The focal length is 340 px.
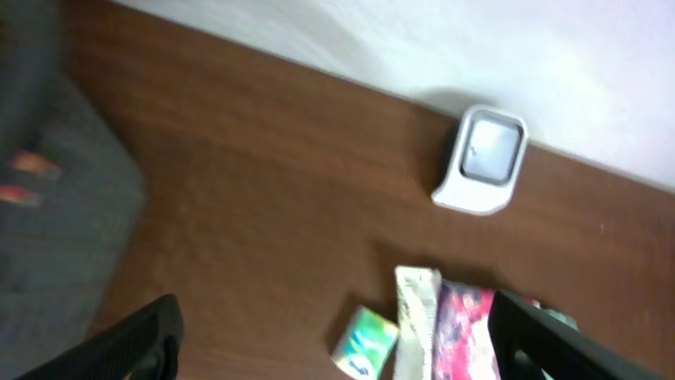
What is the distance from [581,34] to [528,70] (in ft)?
0.225

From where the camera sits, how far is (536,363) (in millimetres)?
75

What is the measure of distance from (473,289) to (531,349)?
0.373 m

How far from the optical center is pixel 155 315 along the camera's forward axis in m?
0.082

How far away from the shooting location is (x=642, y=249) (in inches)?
20.83

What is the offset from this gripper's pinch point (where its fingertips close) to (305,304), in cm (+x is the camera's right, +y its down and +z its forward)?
(-4.1, 10.8, 33.2)

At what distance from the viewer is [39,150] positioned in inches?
14.96

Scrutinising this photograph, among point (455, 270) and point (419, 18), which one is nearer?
point (419, 18)

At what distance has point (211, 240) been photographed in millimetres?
425

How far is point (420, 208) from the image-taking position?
1.581 feet

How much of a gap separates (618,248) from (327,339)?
466 mm

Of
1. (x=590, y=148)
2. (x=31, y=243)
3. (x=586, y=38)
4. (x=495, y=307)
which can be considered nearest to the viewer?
(x=495, y=307)

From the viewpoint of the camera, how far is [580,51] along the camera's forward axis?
351 millimetres

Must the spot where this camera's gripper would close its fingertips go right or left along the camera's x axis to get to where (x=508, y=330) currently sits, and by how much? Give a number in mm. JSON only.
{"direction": "right", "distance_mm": 43}

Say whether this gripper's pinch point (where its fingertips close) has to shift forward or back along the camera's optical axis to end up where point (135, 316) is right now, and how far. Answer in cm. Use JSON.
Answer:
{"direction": "back", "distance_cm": 1.7}

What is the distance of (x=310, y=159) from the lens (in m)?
0.471

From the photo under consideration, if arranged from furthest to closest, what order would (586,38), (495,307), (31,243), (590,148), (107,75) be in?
(590,148)
(107,75)
(31,243)
(586,38)
(495,307)

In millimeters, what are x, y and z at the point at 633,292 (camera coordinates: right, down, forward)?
(443, 153, 509)

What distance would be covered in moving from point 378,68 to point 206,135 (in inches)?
9.84

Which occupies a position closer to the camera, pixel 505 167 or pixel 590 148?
pixel 505 167

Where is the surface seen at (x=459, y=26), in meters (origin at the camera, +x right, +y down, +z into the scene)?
(0.129, -0.176, 0.366)

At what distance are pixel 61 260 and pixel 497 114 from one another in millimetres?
528

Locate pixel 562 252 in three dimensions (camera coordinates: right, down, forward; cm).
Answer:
(33.2, 9.2, 50.4)

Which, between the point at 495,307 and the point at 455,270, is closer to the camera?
the point at 495,307

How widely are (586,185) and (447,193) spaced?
0.269 meters

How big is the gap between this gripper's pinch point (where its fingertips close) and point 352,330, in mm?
337

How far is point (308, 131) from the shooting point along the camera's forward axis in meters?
0.480
